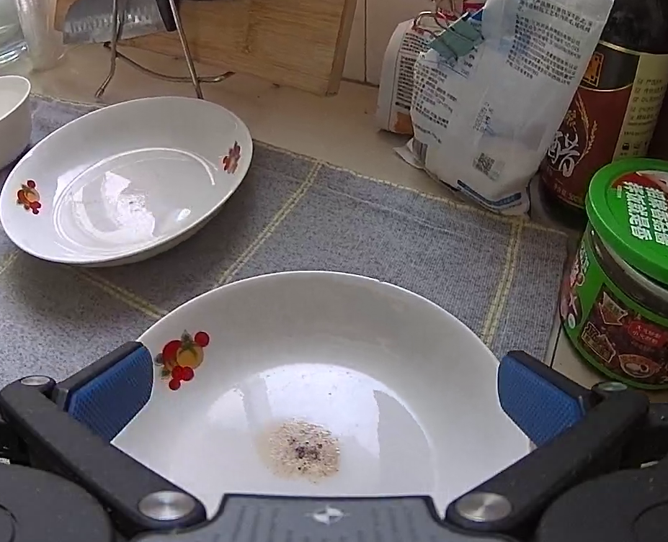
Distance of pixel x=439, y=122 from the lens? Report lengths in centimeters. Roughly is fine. Pixel x=439, y=122 sits about 33 cm away.
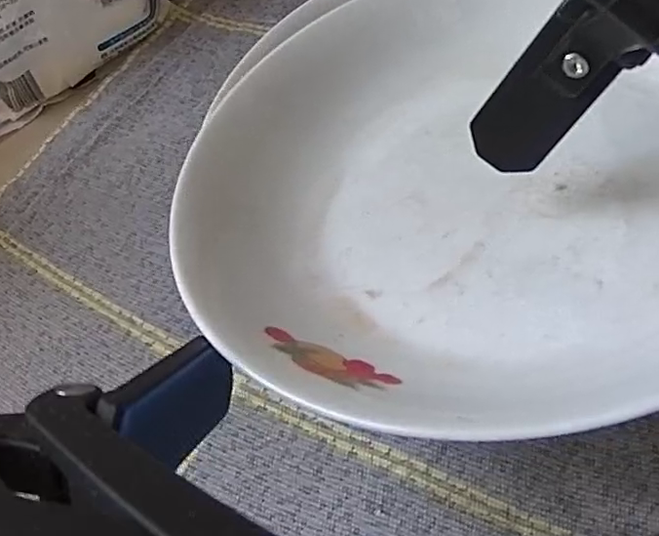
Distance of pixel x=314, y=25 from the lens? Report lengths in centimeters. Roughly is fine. Pixel x=314, y=25 sits about 20 cm away.
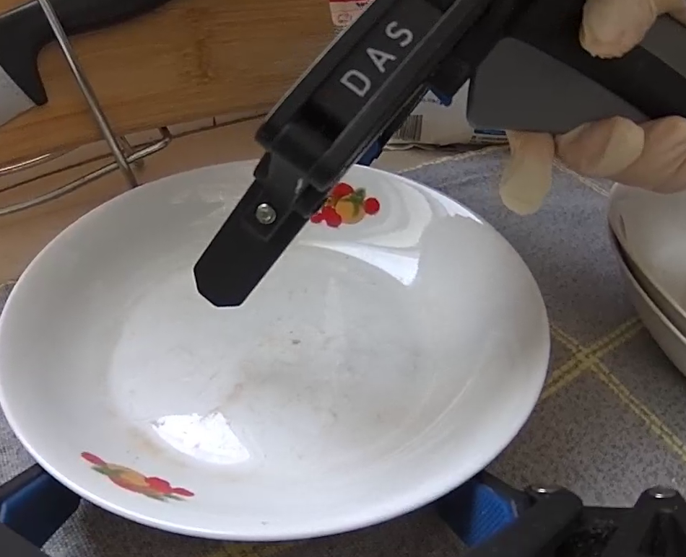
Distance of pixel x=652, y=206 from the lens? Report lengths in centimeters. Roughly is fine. Pixel x=652, y=206 sits about 25 cm away.
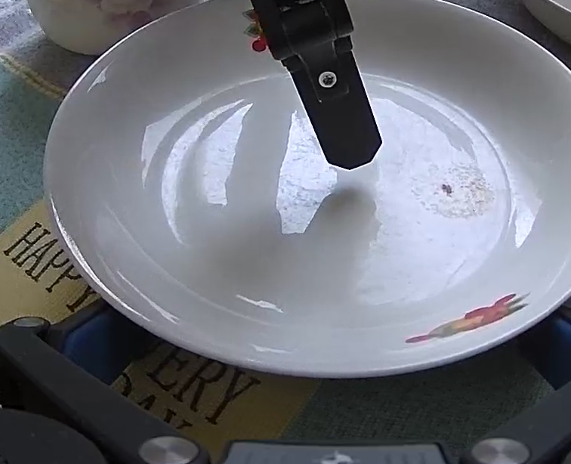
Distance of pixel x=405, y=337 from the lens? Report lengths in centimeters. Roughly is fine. Pixel x=405, y=337 sits about 14 cm away.
